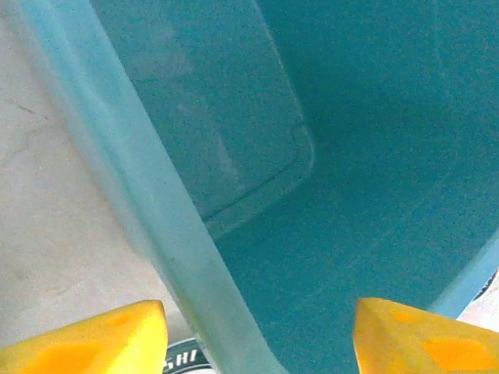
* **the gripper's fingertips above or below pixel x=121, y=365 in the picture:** above
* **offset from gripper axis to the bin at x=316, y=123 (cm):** right: 5, down: 3
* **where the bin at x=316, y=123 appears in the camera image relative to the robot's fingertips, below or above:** above
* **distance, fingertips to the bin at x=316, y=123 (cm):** 26
